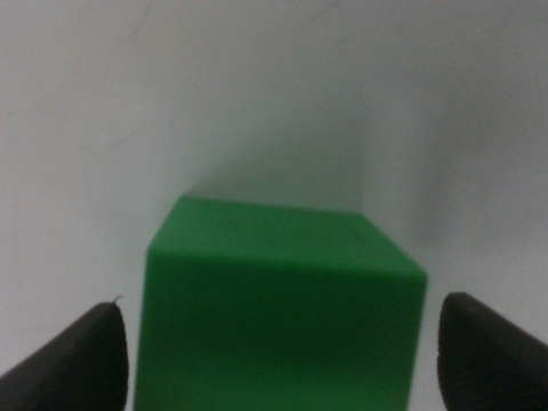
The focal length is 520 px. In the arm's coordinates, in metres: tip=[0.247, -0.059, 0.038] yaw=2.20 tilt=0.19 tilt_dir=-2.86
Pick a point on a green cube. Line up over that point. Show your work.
Green cube: pixel (282, 308)
Where the gripper would land: (286, 332)
Gap right in the picture ≈ -0.002 m
Gap up in the picture ≈ 0.013 m
Picture right, in the arm's axes = (cos(yaw), sin(yaw)) = (cos(2.20), sin(2.20)) = (-0.589, 0.808)
Picture up, in the arm's axes = (-sin(yaw), cos(yaw)) = (-0.808, -0.589)
Move = gap right × picture right + gap up × picture up = -0.002 × (-0.589, 0.808) + 0.013 × (-0.808, -0.589) = (-0.009, -0.009) m
Target = tip + move = (0.247, -0.059) + (-0.009, -0.009) = (0.238, -0.068) m
Length of the move = √((-0.009)² + (-0.009)²) = 0.013 m
Lined up already (within 0.02 m)? 0.013 < 0.02, so yes
